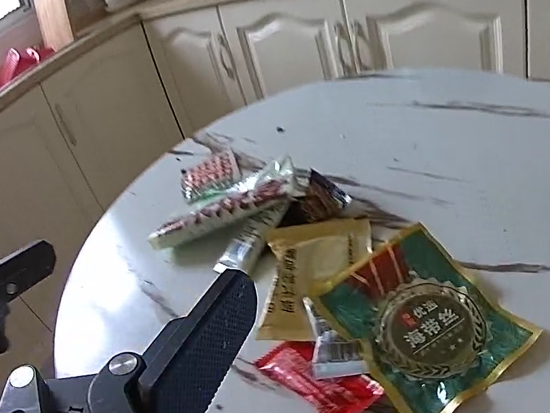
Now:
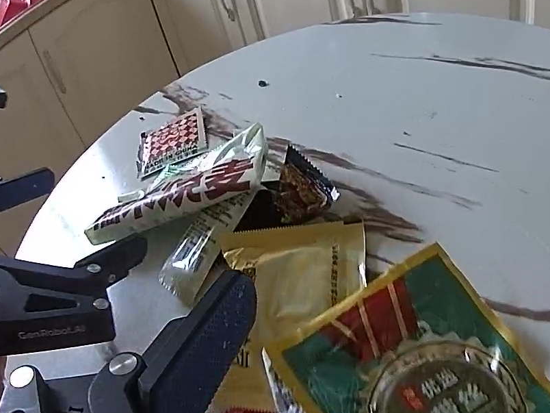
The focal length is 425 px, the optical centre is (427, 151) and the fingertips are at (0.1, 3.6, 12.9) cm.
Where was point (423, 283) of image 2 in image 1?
[411, 247]
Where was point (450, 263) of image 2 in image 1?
[429, 234]
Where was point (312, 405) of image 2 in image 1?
[340, 328]
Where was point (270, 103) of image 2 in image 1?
[288, 145]
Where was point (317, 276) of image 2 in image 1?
[339, 253]
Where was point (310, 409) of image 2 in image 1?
[340, 330]
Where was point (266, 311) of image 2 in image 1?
[305, 275]
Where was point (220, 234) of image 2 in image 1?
[264, 232]
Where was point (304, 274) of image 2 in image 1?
[329, 252]
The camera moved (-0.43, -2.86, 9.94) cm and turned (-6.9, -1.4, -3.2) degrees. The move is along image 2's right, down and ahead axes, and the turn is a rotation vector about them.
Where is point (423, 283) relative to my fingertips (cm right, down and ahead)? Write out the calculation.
Same point in image 1: (411, 247)
Lens distortion: small
Corrected for the turn = (411, 247) rotated by (6.9, 1.4, 3.2) degrees = (418, 194)
Parallax in y = 194 - 283 = -89 px
Pixels from centre = 194 - 151 = 43 px
Depth = (focal length × move down - pixels from centre × move ahead) / parallax = (425 × (-2.86) - 43 × 9.94) / (-89) = (-1215.5 - 427.42) / (-89) = -1642.92 / (-89) = 18.5 cm
Right of the camera ≈ -0.2 cm
Down from the camera ≈ 5.9 cm
From the fingertips = (right, down, depth) - fingertips = (-0.2, 5.9, 18.5) - (0.1, 3.6, 12.9) = (-0.3, 2.3, 5.6) cm
Would closing now pinch that exact spot? no
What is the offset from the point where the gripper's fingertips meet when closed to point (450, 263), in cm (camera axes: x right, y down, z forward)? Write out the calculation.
Same point in image 1: (429, 234)
Lens distortion: small
Corrected for the turn = (429, 234) rotated by (6.9, 1.4, 3.2) degrees = (436, 182)
Parallax in y = 182 - 263 = -81 px
Pixels from centre = 182 - 151 = 31 px
Depth = (focal length × move down - pixels from centre × move ahead) / parallax = (425 × (-2.86) - 31 × 9.94) / (-81) = (-1215.5 - 308.14) / (-81) = -1523.64 / (-81) = 18.8 cm
Right of the camera = (x - centre x) × depth / focal length = (450 - 427) × 18.8 / 425 = 1.0 cm
Down from the camera = (y - centre y) × depth / focal length = (263 - 151) × 18.8 / 425 = 5.0 cm
From the fingertips = (right, down, depth) - fingertips = (1.0, 5.0, 18.8) - (0.1, 3.6, 12.9) = (0.9, 1.4, 5.9) cm
Would closing now pinch that exact spot? no
